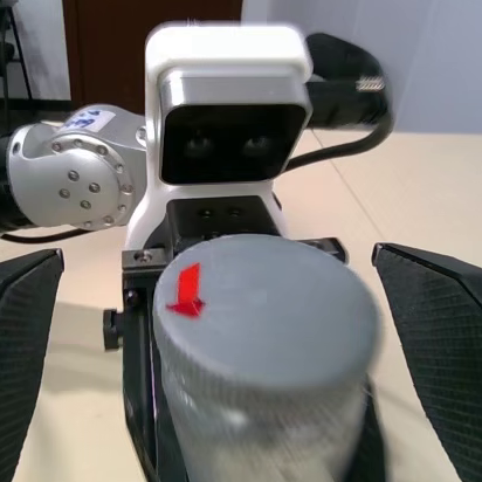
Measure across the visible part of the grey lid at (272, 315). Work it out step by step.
True span ≈ 4.4 cm
Endpoints: (155, 320), (377, 311)
Span in pixels = √((377 - 155)² + (320 - 311)²) = 222 px
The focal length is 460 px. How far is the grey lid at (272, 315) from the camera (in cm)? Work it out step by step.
Depth = focal length · true span / span in pixels = 460 · 4.4 / 222 = 9.1 cm
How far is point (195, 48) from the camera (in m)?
0.124
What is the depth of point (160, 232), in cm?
16.4
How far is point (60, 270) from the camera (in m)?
0.098
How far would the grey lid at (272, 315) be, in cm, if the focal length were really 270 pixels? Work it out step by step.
Depth = focal length · true span / span in pixels = 270 · 4.4 / 222 = 5.4 cm
